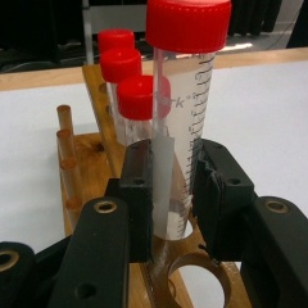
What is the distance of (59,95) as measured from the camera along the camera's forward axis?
356mm

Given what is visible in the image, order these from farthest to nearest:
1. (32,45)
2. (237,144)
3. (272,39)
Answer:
(272,39)
(32,45)
(237,144)

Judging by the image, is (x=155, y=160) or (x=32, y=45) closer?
(x=155, y=160)

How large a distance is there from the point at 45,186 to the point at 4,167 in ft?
0.157

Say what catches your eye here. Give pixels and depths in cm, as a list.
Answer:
- wooden rack [94,160]: 24.9 cm
- red-capped centrifuge tube [183,116]: 7.3 cm

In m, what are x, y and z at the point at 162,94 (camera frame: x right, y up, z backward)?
(0.002, 0.015, -0.072)

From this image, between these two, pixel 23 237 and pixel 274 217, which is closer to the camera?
pixel 274 217

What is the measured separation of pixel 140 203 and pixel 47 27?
162.5 cm

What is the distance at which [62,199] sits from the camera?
0.756 feet

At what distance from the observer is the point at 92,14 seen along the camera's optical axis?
1.586 meters

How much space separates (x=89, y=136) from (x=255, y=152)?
174mm

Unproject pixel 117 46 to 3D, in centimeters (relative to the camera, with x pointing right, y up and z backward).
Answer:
(-2.1, 6.0, -15.5)

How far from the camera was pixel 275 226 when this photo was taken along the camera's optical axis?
6.4 centimetres

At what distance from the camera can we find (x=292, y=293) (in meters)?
0.052

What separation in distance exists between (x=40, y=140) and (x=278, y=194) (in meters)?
0.239

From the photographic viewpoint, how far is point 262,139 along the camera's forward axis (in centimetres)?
31.6

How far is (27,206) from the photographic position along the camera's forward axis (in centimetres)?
22.5

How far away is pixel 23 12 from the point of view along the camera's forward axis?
1483 millimetres
